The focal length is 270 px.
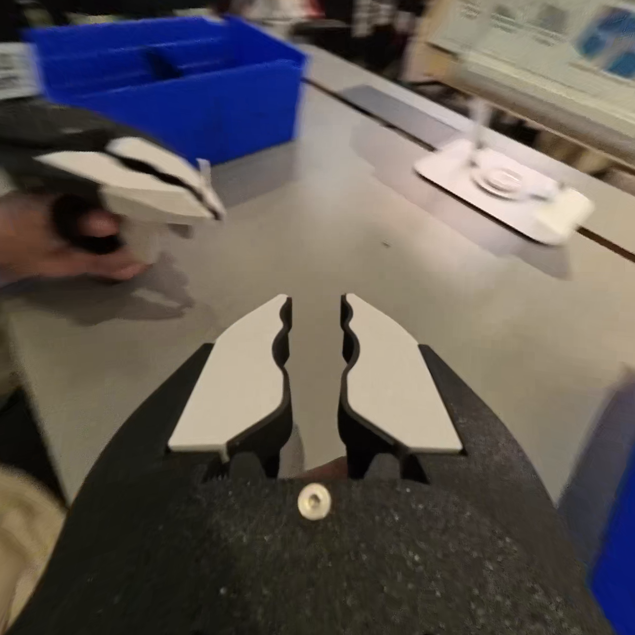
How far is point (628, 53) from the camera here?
227 mm

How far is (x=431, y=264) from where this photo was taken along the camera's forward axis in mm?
308

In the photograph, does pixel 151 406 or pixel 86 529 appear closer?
pixel 86 529

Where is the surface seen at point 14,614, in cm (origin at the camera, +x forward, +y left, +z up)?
(21.6, 24.6, -24.0)

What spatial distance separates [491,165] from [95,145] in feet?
1.67

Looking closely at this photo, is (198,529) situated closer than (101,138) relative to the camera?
Yes

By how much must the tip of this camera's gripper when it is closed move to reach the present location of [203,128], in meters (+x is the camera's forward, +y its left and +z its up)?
(0.187, 0.141, 0.225)

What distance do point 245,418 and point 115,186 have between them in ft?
0.51

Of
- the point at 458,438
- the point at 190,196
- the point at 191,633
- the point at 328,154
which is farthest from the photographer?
the point at 328,154

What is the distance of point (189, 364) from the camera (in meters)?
0.08

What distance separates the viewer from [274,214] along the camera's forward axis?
333 mm

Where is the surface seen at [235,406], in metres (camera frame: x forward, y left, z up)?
(0.071, 0.022, -0.024)

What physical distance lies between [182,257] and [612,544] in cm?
41.0

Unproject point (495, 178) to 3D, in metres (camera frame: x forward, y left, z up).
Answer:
(0.396, -0.265, 0.207)

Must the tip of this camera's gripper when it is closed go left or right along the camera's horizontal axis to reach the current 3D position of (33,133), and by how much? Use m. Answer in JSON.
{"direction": "left", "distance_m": 0.164}

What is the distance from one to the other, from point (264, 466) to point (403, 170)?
436mm

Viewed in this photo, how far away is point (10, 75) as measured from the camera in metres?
0.16

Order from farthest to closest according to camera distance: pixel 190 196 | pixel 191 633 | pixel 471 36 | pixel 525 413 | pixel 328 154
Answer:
pixel 328 154 > pixel 471 36 > pixel 525 413 > pixel 190 196 > pixel 191 633

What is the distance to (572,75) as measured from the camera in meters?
0.25

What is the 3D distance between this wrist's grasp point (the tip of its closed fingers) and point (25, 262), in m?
0.23

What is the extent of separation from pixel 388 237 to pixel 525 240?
0.18 meters

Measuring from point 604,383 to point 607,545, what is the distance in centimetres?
13.4

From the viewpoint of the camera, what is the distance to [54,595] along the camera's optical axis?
4.1 centimetres

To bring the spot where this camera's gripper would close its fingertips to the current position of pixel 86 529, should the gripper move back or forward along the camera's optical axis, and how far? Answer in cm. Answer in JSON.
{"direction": "back", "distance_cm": 9.5}

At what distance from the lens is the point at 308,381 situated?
22.3 cm

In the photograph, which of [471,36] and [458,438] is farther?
[471,36]

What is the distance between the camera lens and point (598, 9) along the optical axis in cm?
23.2
